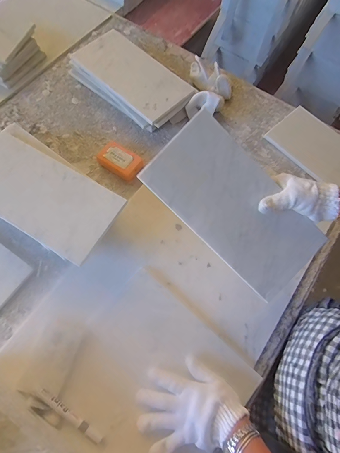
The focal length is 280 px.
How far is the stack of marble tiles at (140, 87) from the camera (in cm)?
73.6
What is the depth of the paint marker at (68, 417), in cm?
46.8
